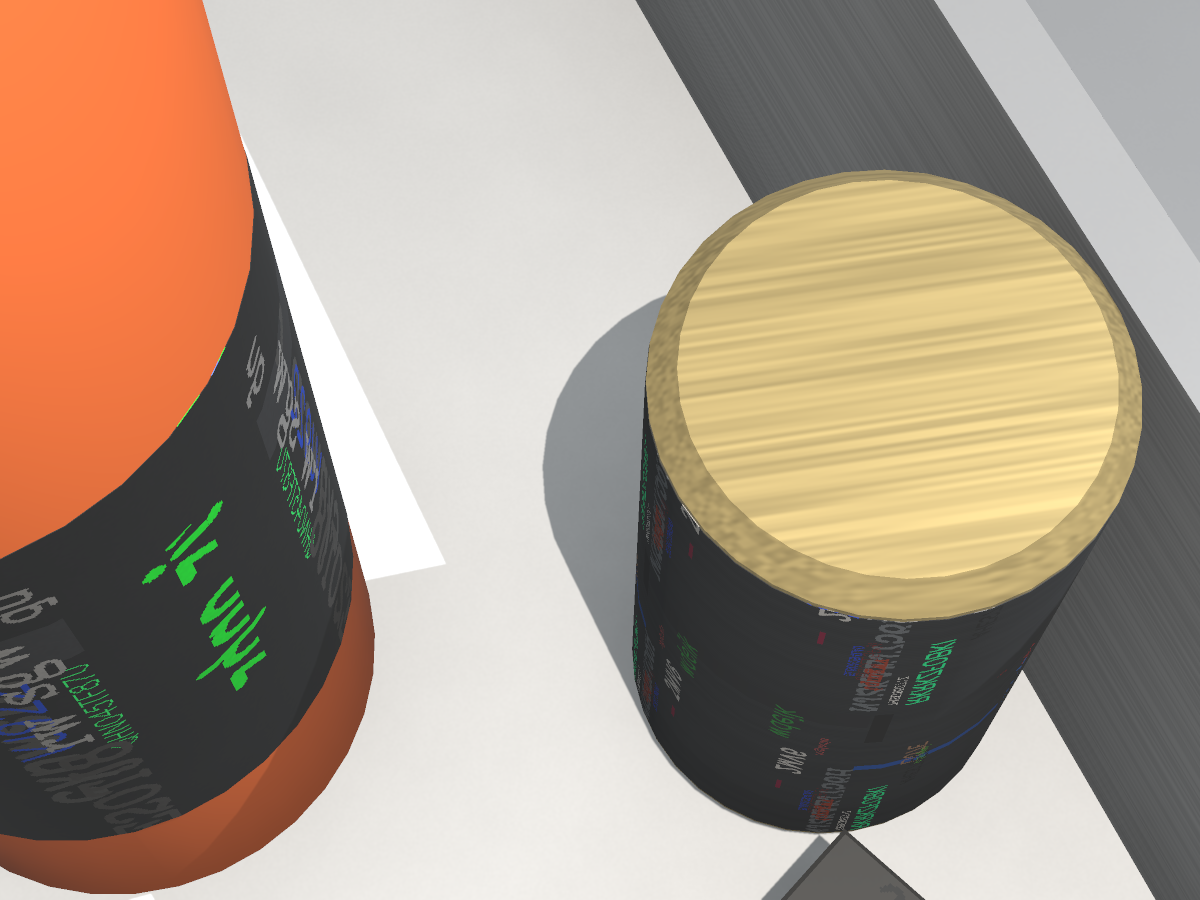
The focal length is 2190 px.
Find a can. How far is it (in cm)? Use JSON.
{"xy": [866, 488], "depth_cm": 28.1}
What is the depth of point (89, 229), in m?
0.206
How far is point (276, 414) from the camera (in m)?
0.282
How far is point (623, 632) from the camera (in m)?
0.401
